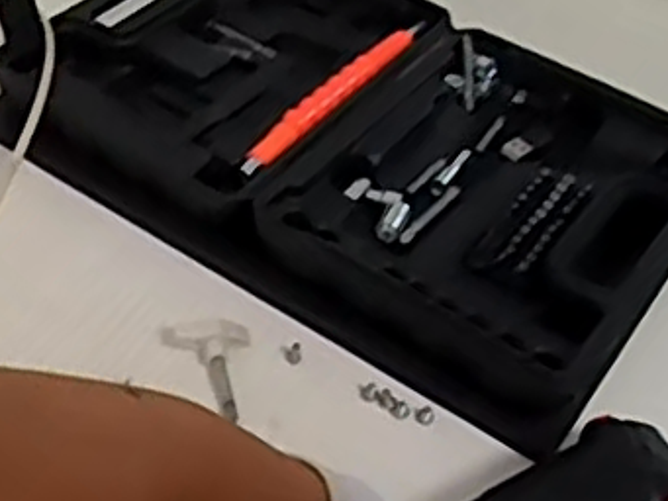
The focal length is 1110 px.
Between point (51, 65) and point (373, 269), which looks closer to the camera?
point (373, 269)

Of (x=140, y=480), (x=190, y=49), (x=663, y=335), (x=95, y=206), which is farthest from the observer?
(x=663, y=335)

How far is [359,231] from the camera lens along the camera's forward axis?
1.710 ft

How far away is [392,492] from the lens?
1.557 ft

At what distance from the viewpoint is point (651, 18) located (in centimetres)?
77.7

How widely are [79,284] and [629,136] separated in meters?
0.294

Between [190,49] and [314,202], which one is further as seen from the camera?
[190,49]

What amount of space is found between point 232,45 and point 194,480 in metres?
0.421

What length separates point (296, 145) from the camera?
0.537 meters

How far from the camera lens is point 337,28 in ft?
2.116

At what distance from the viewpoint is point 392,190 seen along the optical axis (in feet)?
1.796

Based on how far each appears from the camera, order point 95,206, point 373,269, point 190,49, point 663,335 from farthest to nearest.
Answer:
point 663,335 → point 190,49 → point 95,206 → point 373,269

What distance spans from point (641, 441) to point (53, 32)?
0.359m

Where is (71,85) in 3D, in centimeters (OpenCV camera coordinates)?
(-13.3, -8.4, 55.4)

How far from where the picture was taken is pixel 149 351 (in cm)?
48.4

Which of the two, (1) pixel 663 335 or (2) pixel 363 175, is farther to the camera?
(1) pixel 663 335

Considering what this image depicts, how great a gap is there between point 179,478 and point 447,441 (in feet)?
0.861

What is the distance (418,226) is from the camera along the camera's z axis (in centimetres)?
54.0

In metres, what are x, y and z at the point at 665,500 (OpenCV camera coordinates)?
(0.123, 0.093, 0.425)

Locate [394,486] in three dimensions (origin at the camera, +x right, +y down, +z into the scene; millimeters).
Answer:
(25, 100, 475)

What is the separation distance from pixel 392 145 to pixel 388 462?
16.7 cm

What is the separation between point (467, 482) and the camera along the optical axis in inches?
18.59

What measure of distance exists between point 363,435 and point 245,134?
0.174 metres
